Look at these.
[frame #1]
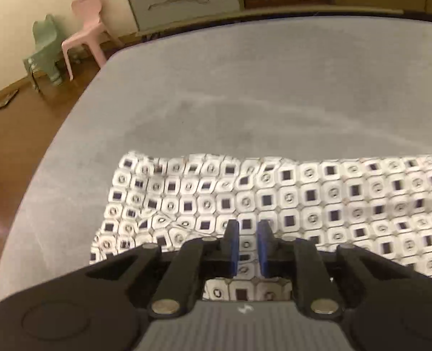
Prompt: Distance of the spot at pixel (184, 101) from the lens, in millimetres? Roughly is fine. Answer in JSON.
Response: {"result_mm": 285}

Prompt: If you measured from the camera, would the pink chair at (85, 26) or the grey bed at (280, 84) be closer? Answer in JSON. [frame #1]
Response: {"result": "grey bed"}

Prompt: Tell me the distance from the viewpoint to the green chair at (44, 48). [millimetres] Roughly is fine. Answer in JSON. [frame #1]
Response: {"result_mm": 1508}

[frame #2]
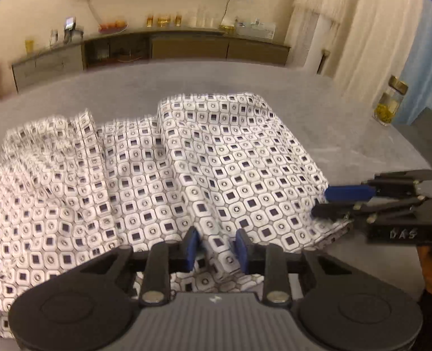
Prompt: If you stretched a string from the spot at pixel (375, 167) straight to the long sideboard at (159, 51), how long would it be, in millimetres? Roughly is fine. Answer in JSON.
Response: {"result_mm": 1466}

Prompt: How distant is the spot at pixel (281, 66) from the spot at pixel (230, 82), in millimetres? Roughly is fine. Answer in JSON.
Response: {"result_mm": 1548}

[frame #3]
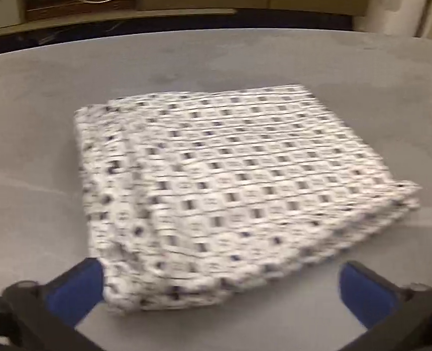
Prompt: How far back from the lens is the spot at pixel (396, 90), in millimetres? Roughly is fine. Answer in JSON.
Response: {"result_mm": 474}

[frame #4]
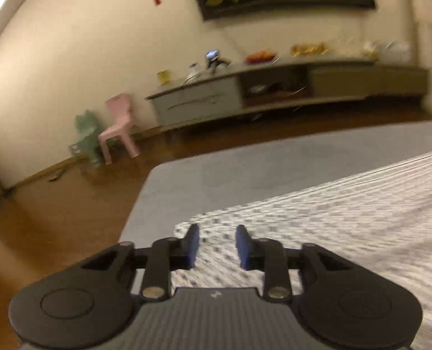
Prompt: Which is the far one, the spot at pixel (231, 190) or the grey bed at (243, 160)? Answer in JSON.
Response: {"result": "grey bed at (243, 160)"}

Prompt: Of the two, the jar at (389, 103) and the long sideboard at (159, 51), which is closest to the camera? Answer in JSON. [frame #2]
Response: {"result": "jar"}

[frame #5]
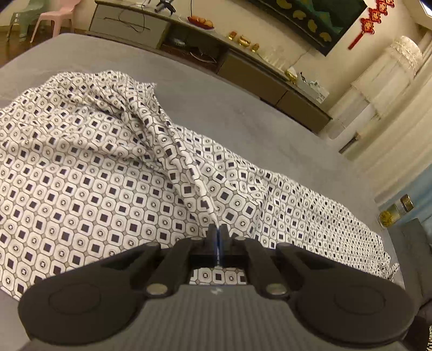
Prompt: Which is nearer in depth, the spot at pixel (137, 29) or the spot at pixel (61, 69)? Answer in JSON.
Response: {"result": "spot at pixel (61, 69)"}

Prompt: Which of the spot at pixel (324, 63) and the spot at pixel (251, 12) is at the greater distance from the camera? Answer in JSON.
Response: {"result": "spot at pixel (324, 63)"}

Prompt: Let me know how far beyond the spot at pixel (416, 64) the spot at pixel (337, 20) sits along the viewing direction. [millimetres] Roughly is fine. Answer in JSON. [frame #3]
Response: {"result_mm": 1183}

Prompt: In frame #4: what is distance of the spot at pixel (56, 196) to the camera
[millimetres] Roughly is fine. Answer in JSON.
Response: {"result_mm": 1674}

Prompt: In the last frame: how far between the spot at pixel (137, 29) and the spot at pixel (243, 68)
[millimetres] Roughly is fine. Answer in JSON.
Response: {"result_mm": 854}

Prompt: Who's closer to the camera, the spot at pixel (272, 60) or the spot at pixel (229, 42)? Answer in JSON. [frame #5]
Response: {"result": "spot at pixel (229, 42)"}

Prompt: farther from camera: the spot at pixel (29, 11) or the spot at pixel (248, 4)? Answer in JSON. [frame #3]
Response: {"result": "spot at pixel (248, 4)"}

